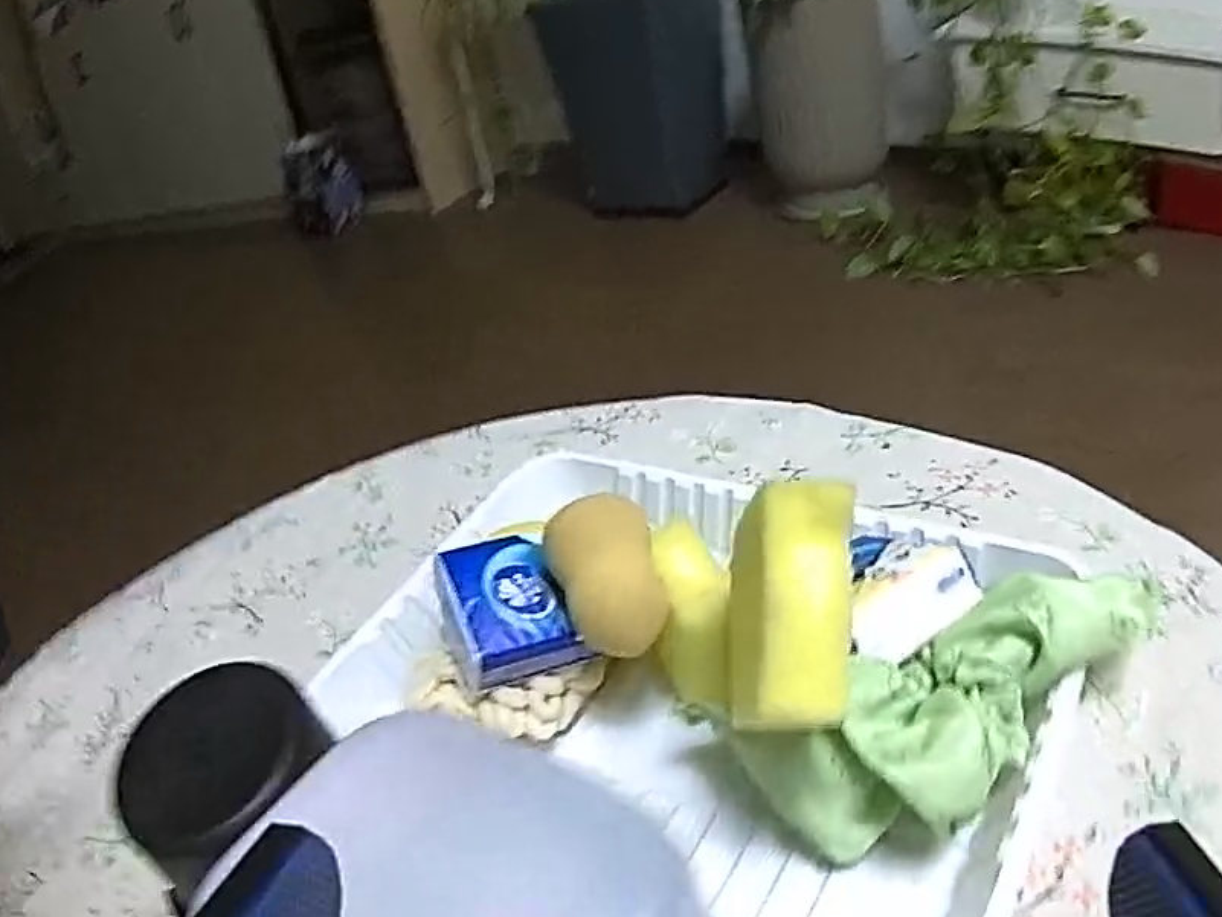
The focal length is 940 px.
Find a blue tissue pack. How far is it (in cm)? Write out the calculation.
Position in the image: (508, 609)
Endpoints: (495, 538), (532, 677)
Apparent size = sqrt((532 - 495)**2 + (677 - 538)**2) = 144 px
Real size ~ 5.5 cm
Distance = focal length * real size / apparent size = 940 * 5.5 / 144 = 35.9 cm
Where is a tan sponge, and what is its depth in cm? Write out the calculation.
Position in the image: (606, 568)
Endpoints: (585, 496), (629, 658)
Apparent size = sqrt((629 - 585)**2 + (658 - 496)**2) = 168 px
Real size ~ 5.9 cm
Distance = focal length * real size / apparent size = 940 * 5.9 / 168 = 33.0 cm
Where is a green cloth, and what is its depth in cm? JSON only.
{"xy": [932, 717], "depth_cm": 28.7}
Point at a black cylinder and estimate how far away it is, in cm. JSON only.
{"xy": [217, 781], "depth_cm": 21.5}
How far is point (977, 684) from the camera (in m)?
0.29
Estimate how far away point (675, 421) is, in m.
0.51
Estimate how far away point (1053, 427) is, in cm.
124.4
